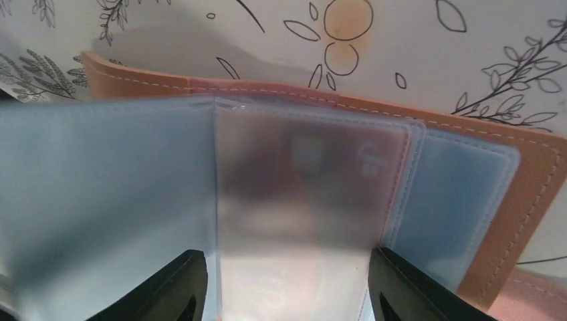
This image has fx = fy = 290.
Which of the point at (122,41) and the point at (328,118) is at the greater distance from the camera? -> point at (122,41)
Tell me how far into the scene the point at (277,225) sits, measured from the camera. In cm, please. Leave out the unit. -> 9.7
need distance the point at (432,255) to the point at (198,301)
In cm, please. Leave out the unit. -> 7.4
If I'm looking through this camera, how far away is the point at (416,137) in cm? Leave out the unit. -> 7.7
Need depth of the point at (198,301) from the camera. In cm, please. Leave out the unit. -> 8.9
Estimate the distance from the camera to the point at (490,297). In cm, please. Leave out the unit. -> 8.7
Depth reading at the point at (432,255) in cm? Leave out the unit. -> 8.7
